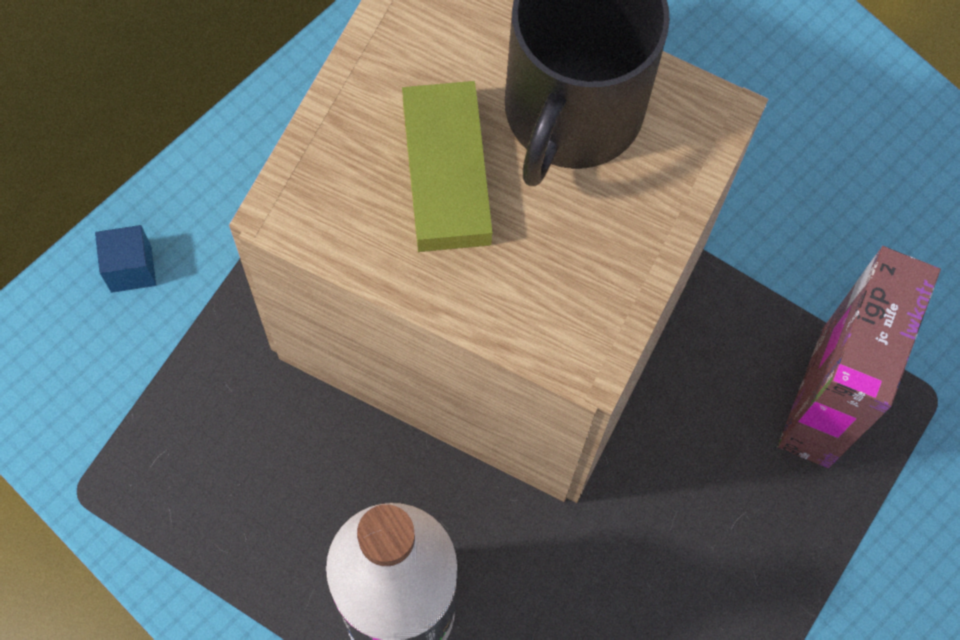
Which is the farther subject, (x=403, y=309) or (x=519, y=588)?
(x=519, y=588)

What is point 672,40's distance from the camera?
131.9cm

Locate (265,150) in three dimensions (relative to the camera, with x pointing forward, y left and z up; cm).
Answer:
(128.5, 15.9, 12.6)

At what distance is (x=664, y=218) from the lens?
1001 millimetres

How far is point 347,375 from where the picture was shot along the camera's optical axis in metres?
1.180

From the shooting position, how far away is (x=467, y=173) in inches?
38.71

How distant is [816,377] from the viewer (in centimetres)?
115.3

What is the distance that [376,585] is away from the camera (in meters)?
0.961

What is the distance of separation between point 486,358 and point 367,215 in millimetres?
109

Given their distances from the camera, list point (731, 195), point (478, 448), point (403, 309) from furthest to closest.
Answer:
point (731, 195) → point (478, 448) → point (403, 309)

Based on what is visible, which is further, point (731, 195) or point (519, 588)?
point (731, 195)

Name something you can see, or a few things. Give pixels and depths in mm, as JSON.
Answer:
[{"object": "box", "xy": [859, 357], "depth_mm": 1059}, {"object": "bottle", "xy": [393, 575], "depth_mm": 940}]

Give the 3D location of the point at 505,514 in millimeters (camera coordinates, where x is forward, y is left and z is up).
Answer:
(1208, -18, -136)

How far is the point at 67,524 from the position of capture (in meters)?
1.201

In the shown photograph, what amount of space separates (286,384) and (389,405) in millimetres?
82

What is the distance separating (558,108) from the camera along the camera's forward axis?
2.998 ft

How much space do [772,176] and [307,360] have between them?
1.226 feet

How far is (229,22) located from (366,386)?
64.7 centimetres
